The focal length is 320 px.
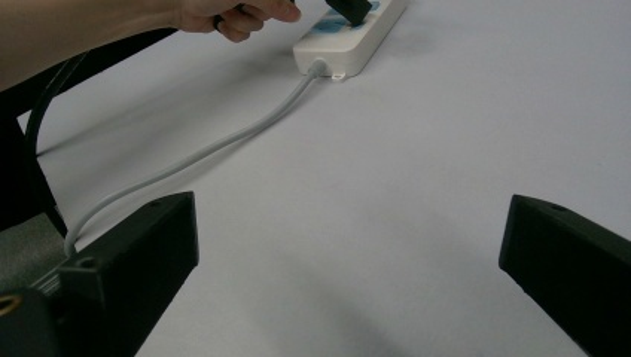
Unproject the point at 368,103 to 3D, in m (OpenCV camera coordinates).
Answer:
(0.046, -0.064, 0.276)

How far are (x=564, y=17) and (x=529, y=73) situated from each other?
0.089 meters

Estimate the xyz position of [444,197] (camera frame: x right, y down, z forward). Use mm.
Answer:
(78, 11, 195)

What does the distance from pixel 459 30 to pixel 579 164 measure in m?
0.189

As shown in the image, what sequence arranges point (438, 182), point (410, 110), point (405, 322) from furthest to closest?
point (410, 110)
point (438, 182)
point (405, 322)

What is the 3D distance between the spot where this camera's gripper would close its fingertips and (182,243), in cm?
5.2

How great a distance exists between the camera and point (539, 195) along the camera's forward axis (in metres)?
0.179

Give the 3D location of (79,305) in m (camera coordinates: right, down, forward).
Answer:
(-0.043, 0.023, 0.059)

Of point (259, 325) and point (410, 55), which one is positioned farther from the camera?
point (410, 55)

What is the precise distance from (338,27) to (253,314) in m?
0.276

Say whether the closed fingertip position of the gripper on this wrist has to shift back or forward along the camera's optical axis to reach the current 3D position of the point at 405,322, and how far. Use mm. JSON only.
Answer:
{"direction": "forward", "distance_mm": 42}

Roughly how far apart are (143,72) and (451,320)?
50.1cm

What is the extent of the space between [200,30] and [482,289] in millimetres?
326

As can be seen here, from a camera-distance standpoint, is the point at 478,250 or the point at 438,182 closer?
the point at 478,250

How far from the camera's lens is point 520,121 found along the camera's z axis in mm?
218

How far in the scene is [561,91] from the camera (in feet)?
0.741

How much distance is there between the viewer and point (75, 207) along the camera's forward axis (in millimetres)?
290

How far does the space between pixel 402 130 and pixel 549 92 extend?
0.105m

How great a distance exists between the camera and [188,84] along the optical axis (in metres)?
0.400

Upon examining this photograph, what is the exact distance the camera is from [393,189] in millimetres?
208

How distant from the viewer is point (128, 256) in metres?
0.066

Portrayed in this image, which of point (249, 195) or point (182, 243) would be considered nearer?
point (182, 243)

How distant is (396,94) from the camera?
274mm

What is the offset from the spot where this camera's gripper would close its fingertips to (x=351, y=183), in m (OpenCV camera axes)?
(0.016, -0.003, 0.109)

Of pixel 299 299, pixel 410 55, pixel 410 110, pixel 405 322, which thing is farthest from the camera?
pixel 410 55

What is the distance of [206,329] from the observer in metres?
0.180

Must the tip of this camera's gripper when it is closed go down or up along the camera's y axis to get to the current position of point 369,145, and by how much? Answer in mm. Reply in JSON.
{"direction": "up", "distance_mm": 31}
